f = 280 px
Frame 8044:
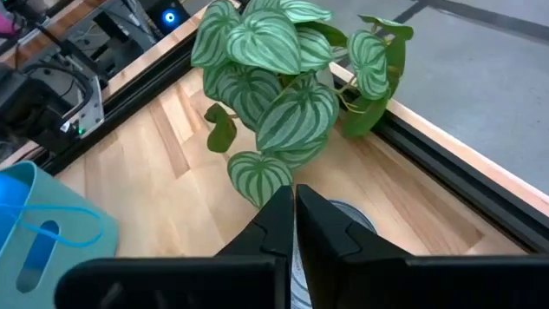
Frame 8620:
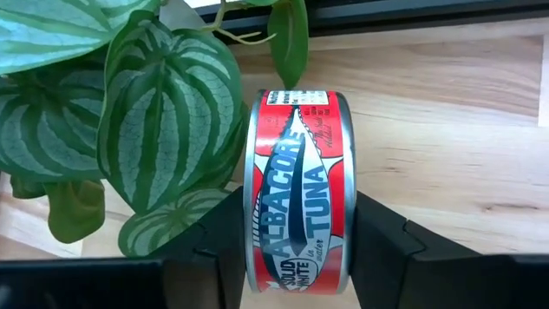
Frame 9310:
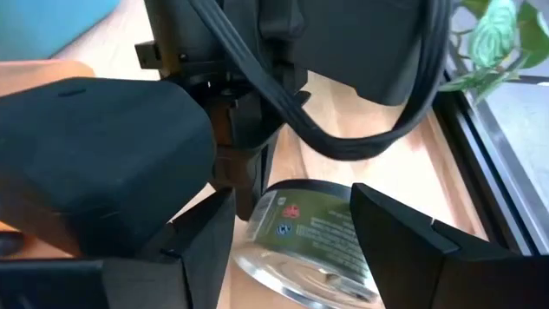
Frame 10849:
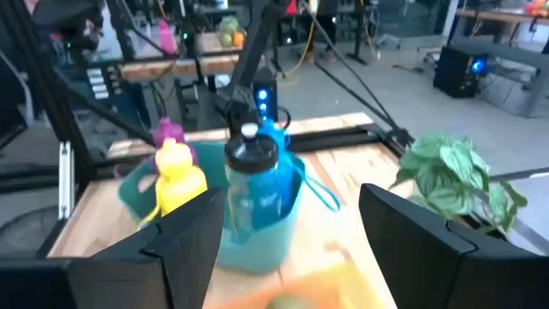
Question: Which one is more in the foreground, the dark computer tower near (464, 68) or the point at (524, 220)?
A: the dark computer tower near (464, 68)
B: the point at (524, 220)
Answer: B: the point at (524, 220)

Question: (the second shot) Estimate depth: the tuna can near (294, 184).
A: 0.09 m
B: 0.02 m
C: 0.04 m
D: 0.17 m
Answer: A: 0.09 m

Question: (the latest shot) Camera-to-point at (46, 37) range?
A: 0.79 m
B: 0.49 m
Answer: B: 0.49 m

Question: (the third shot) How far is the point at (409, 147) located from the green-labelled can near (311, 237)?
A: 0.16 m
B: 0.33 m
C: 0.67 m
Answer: A: 0.16 m

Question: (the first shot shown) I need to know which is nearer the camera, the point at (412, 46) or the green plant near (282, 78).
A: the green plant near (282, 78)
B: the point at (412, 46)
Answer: A: the green plant near (282, 78)

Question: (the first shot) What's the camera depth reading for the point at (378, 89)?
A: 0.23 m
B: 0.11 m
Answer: A: 0.23 m

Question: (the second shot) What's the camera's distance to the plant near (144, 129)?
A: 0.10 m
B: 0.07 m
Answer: A: 0.10 m

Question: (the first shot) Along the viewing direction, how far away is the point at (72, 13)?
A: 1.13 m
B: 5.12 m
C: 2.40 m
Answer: A: 1.13 m

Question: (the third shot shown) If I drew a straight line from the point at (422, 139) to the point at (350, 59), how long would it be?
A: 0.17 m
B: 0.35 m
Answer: A: 0.17 m

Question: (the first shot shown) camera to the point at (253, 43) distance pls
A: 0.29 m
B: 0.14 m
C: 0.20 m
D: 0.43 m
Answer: C: 0.20 m

